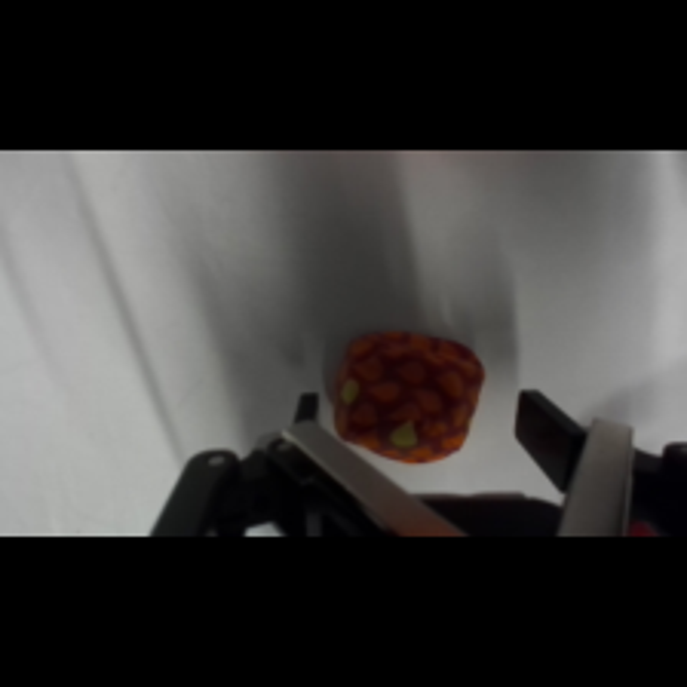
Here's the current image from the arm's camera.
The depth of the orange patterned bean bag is 15 cm.
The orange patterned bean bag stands 5 cm high.
